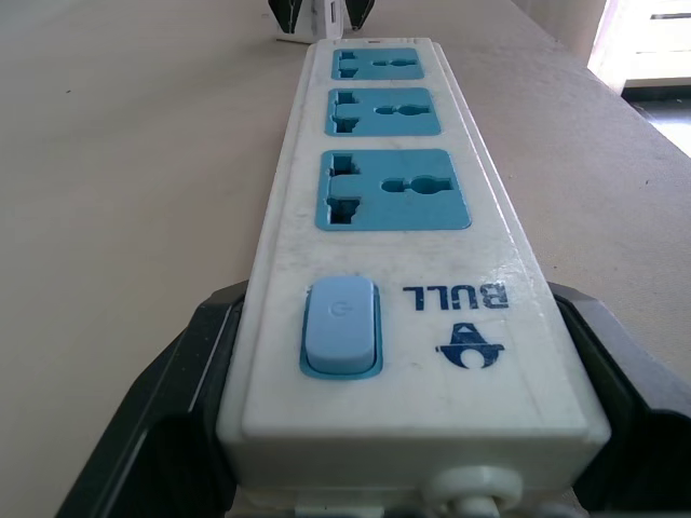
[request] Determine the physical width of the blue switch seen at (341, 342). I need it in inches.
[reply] Around 0.4 inches across.
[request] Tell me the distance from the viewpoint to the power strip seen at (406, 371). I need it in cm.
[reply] 6.2 centimeters, roughly.
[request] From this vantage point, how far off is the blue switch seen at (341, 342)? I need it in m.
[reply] About 0.063 meters.
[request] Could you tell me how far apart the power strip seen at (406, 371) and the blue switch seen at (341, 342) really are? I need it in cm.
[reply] My estimate is 1.0 centimeters.
